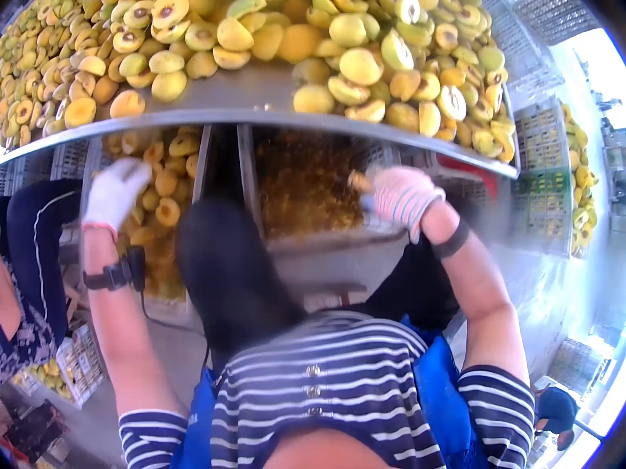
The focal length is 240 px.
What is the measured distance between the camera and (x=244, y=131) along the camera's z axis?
0.477m

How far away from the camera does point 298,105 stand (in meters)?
0.345

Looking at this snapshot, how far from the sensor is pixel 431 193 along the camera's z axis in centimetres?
30.9

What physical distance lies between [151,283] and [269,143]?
55.7cm

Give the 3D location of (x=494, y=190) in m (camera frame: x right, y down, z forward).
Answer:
(0.672, -0.158, 0.684)

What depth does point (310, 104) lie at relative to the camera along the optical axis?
1.092 feet

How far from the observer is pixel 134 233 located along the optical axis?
1.452ft

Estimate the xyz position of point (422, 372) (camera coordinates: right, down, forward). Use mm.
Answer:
(114, 140, 198)

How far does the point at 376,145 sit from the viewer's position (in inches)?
23.58

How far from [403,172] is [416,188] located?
0.105ft

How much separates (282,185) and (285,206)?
6.5 centimetres

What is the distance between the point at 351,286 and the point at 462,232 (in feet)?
1.895

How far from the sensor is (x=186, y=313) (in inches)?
19.85

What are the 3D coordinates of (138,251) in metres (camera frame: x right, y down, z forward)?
(-0.264, 0.027, 0.295)

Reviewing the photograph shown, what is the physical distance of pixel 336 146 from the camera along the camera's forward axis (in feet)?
2.486

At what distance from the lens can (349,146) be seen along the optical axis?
2.504 ft

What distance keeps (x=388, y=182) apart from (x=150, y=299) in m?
0.624
